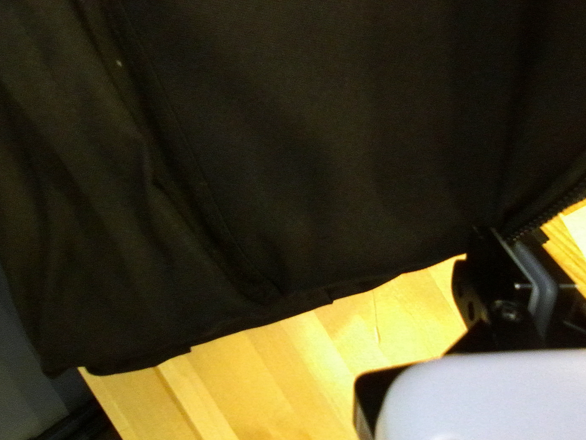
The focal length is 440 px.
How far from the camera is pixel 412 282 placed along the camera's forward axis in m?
0.291

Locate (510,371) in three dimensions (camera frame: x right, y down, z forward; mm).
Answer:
(38, 27, 74)

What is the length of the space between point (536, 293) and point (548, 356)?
4.3 centimetres

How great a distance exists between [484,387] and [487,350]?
0.032 meters

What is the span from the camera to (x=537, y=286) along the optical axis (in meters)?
0.118

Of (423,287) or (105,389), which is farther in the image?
(105,389)

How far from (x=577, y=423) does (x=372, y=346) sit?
249 mm

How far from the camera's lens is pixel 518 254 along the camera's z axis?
132 millimetres

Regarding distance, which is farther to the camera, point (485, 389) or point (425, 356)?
point (425, 356)

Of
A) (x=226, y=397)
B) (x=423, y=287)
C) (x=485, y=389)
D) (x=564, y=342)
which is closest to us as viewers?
(x=485, y=389)

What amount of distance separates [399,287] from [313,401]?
0.111m

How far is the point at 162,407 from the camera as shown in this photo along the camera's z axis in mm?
369

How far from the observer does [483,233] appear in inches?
5.60

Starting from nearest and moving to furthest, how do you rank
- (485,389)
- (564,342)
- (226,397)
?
(485,389)
(564,342)
(226,397)

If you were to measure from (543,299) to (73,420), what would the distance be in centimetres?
55.4

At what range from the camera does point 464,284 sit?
13.6 centimetres

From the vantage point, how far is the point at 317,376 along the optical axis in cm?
32.2

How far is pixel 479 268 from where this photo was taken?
0.451ft

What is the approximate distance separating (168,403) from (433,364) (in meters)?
0.338

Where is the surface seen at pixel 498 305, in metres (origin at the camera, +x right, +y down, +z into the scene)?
(0.055, 0.023, 0.113)

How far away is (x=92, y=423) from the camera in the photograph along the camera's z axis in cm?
52.9

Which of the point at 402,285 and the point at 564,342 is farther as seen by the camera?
the point at 402,285

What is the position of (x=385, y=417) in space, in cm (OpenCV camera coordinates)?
(1.6, 3.4, 7.4)
